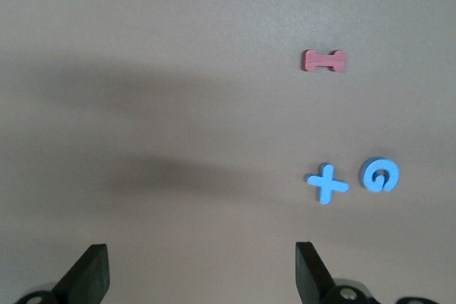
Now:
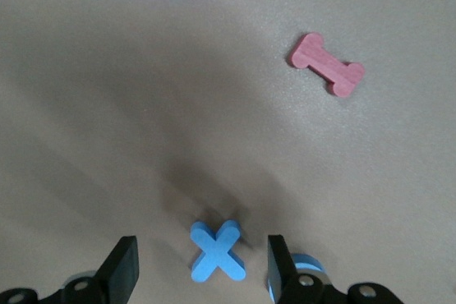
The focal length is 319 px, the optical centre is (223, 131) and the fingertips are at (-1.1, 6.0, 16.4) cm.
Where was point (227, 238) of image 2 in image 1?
[328, 172]
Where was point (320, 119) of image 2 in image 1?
[336, 86]
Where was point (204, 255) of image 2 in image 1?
[321, 188]
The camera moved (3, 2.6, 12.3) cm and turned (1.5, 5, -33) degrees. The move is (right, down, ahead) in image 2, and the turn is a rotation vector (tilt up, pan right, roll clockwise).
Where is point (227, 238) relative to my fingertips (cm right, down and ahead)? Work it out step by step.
In image 1: (328, 172)
Lens distortion: small
With the camera's turn undone = (328, 172) rotated by (-1.5, -5, 33) degrees = (259, 221)
Shift in x = 259 − 227 = 32 px
Pixels from centre = 259 − 223 = 36 px
Depth = (focal length × move right − pixels from centre × move ahead) ÷ shift = (319 × 3 − 36 × 12.3) ÷ 32 = (957 − 442.8) ÷ 32 = 514.2 ÷ 32 = 16.1 cm
Right of the camera = (x − centre x) × depth ÷ focal length = (227 − 223) × 16.1 ÷ 319 = 0.2 cm
Down from the camera = (y − centre y) × depth ÷ focal length = (238 − 131) × 16.1 ÷ 319 = 5.4 cm
Offset = (right, down, depth) − fingertips = (0.2, 5.4, 16.1) − (-1.1, 6.0, 16.4) = (1.3, -0.6, -0.3) cm
Would the fingertips close on that exact spot? yes
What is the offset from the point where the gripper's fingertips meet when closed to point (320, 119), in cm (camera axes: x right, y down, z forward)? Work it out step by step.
In image 1: (336, 86)
Lens distortion: small
With the camera's turn undone = (336, 86) rotated by (-1.5, -5, 33) degrees = (311, 154)
Shift in y = 154 − 119 = 35 px
Pixels from centre = 154 − 131 = 23 px
Depth = (focal length × move down − pixels from centre × move ahead) ÷ shift = (319 × 2.6 − 23 × 12.3) ÷ 35 = (829.4 − 282.9) ÷ 35 = 546.5 ÷ 35 = 15.6 cm
Right of the camera = (x − centre x) × depth ÷ focal length = (320 − 223) × 15.6 ÷ 319 = 4.7 cm
Down from the camera = (y − centre y) × depth ÷ focal length = (119 − 131) × 15.6 ÷ 319 = -0.6 cm
Offset = (right, down, depth) − fingertips = (4.7, -0.6, 15.6) − (-1.1, 6.0, 16.4) = (5.8, -6.6, -0.8) cm
Would the fingertips close on that exact spot? no
